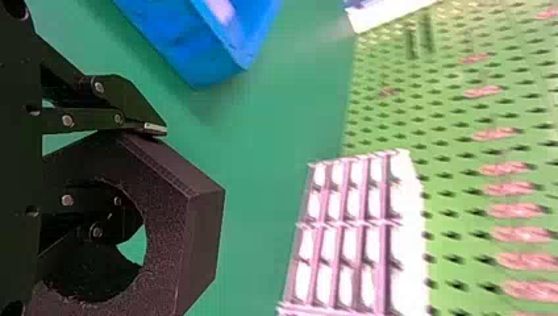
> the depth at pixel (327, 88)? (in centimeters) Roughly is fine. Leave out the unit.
87
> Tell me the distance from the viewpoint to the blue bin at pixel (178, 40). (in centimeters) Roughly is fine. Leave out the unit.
36
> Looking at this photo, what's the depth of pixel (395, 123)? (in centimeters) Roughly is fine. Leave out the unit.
84
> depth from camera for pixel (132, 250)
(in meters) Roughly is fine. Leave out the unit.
0.31
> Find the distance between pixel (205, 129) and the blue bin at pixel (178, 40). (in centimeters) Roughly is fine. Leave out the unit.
13
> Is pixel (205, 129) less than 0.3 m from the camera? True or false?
False
